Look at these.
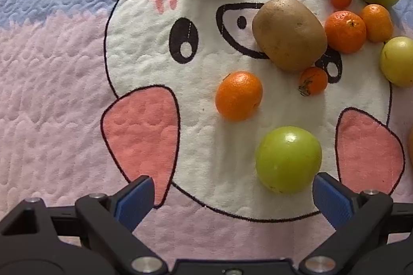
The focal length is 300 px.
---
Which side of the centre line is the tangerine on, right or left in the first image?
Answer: right
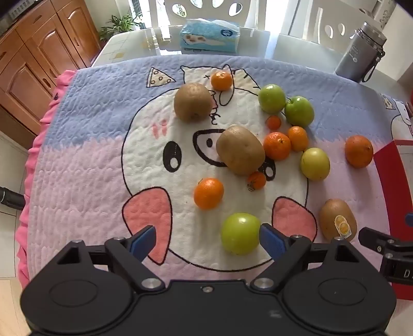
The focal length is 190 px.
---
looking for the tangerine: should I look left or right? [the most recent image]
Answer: right
